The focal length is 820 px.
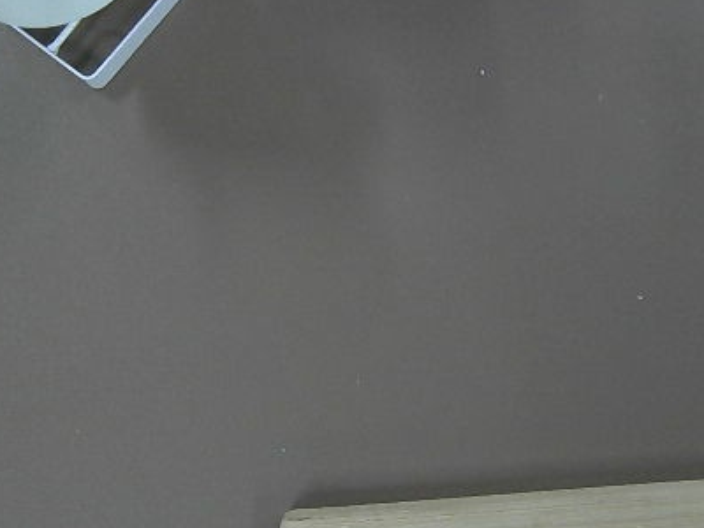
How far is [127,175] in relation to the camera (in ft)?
1.31

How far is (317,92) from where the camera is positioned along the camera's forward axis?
40.0 cm

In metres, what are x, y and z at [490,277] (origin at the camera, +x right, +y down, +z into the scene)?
(0.066, 0.006, 0.387)

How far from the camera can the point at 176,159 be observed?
0.40 metres

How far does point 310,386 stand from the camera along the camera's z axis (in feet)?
1.27

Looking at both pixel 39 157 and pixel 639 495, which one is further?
pixel 39 157

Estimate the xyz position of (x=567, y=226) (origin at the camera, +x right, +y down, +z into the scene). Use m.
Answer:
(0.104, -0.018, 0.388)

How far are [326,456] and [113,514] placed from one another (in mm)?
98

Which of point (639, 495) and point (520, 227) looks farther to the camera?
point (520, 227)

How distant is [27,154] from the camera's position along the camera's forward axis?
404mm

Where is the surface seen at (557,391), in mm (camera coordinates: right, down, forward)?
(96, 60, 380)

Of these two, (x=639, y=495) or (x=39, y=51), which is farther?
(x=39, y=51)

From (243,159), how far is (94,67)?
0.09m

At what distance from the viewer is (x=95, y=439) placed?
15.31 inches

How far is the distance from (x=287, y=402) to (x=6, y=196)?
0.17 metres

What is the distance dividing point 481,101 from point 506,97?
0.041 feet

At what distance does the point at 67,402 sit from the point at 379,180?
17.5cm

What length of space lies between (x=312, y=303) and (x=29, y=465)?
14.5cm

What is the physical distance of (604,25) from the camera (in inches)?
15.60

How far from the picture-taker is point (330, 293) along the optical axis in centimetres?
39.0

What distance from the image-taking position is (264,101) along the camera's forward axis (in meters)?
0.40
